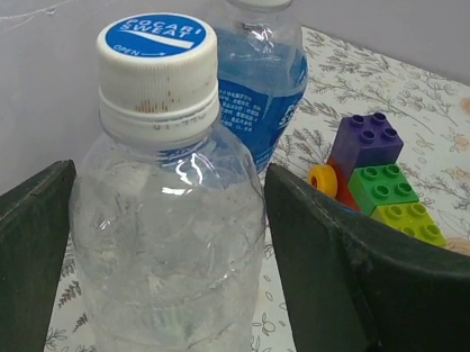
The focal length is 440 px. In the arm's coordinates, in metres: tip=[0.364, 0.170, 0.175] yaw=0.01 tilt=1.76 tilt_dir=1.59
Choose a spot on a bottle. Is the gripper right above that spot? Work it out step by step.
Bottle: at (169, 218)
Spot straight below the gripper: (170, 174)
Offset right in the image ~ -0.001 m
Offset up in the image ~ -0.027 m
Image right, in the arm's axes = (cos(yaw), sin(yaw)) = (cos(0.01), sin(0.01)) = (1.000, 0.010)
Image up, in the arm's axes = (-sin(yaw), cos(yaw)) = (-0.010, 1.000)
Move = offset right * image right + offset up * image up = -0.001 * (1.000, 0.010) + (-0.027) * (-0.010, 1.000) = (-0.001, -0.027) m
Target = tip + move = (0.364, 0.170) + (-0.001, -0.027) = (0.363, 0.143) m
Distance to move = sqrt((-0.001)**2 + (-0.027)**2) = 0.027 m
Lined up (within 0.02 m)? 0.027 >= 0.02, so no
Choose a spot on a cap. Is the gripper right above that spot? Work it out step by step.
Cap: at (156, 57)
Spot straight below the gripper: (170, 174)
Offset right in the image ~ -0.008 m
Offset up in the image ~ -0.014 m, ignoring height (the point only appears above the landing spot because of the viewpoint)
Image right, in the arm's axes = (cos(yaw), sin(yaw)) = (cos(0.01), sin(0.01)) = (1.000, 0.010)
Image up, in the arm's axes = (-sin(yaw), cos(yaw)) = (-0.010, 1.000)
Move = offset right * image right + offset up * image up = -0.008 * (1.000, 0.010) + (-0.014) * (-0.010, 1.000) = (-0.008, -0.014) m
Target = tip + move = (0.364, 0.170) + (-0.008, -0.014) = (0.356, 0.156) m
Distance to move = sqrt((-0.008)**2 + (-0.014)**2) = 0.016 m
Lined up (within 0.02 m)? 0.016 < 0.02, so yes
